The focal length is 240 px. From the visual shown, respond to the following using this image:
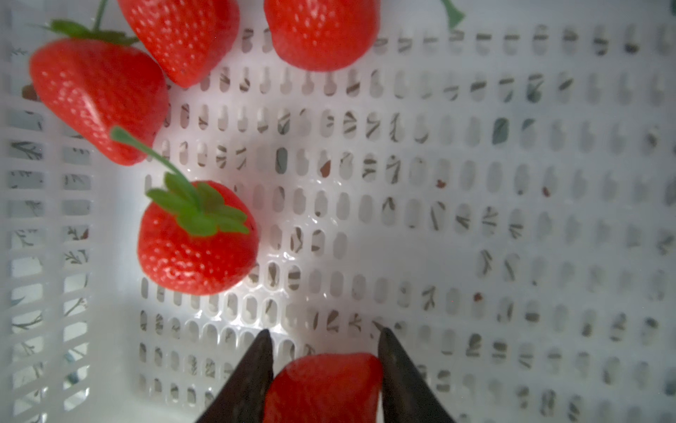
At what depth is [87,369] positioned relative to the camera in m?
0.116

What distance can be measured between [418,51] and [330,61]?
0.037 m

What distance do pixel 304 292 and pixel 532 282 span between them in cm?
9.0

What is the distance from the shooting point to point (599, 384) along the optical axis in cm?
8.8

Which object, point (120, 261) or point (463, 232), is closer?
point (463, 232)

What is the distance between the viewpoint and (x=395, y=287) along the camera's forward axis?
0.098m

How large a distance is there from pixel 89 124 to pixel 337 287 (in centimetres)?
10.8

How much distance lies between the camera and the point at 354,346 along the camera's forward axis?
105 mm

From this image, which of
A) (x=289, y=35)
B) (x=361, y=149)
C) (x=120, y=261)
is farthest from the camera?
(x=120, y=261)

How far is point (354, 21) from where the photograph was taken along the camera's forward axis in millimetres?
73

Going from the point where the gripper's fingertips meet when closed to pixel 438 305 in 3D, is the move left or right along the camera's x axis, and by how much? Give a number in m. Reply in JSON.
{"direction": "right", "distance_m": 0.045}

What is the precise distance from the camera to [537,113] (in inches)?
3.32

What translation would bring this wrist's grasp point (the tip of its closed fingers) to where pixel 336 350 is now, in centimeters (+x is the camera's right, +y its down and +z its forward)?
(0.4, 0.9, 1.1)

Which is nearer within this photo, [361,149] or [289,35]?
[289,35]

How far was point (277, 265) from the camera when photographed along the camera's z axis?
0.108 m

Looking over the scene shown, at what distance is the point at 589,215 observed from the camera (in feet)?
0.276

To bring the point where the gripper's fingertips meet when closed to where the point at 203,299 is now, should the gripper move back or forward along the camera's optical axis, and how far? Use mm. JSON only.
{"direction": "forward", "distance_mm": 23}

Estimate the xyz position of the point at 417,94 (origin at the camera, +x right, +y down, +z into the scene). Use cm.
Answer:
(3.5, -4.1, 9.2)

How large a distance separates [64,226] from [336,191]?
0.121 meters

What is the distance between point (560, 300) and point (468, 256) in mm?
35

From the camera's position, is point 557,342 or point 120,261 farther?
point 120,261

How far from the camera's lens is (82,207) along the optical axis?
0.367ft

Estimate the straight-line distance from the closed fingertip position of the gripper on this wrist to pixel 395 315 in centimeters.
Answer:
2.9

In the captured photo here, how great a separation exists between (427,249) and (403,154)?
0.120 feet

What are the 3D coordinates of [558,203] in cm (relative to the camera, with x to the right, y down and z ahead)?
(8.4, -0.1, 8.6)

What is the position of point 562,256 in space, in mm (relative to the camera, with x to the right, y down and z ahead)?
(87, 17, 87)

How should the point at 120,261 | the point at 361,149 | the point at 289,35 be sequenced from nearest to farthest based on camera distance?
the point at 289,35 → the point at 361,149 → the point at 120,261
